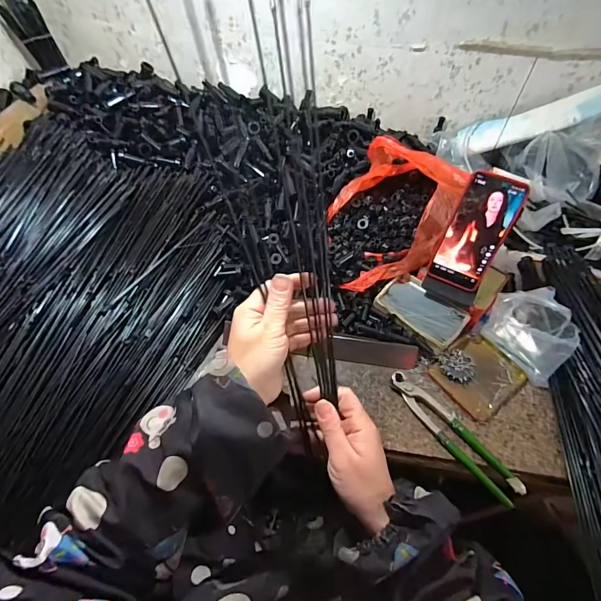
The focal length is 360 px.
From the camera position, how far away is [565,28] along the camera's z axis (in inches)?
25.12

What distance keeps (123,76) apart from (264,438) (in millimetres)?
843

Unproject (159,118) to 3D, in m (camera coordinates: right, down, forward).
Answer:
(-0.286, -0.367, 0.735)

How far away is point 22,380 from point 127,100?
56.5cm

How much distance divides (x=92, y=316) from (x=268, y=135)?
484 mm

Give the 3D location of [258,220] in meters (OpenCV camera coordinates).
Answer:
(-0.074, -0.140, 0.638)

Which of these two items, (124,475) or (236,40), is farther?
(236,40)

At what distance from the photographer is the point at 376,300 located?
1.899 ft

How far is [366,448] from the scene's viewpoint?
311 mm

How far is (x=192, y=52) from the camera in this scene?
2.474 ft

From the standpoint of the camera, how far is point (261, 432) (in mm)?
274

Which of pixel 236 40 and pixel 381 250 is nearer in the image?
pixel 381 250

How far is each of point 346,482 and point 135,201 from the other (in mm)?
556

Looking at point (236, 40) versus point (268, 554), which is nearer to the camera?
point (268, 554)

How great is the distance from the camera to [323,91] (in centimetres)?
77.6

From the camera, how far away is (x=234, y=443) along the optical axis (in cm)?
27.8

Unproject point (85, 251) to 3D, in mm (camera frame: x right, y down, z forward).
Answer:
(-331, -76, 559)

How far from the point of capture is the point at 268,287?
1.075 feet

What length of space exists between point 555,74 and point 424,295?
1.774ft

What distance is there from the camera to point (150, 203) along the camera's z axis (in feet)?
2.084

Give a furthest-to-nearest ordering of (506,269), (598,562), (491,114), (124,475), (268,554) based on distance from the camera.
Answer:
(491,114) → (506,269) → (268,554) → (598,562) → (124,475)

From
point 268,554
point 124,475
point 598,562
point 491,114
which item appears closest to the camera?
point 124,475

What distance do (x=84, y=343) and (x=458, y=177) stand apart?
651 mm
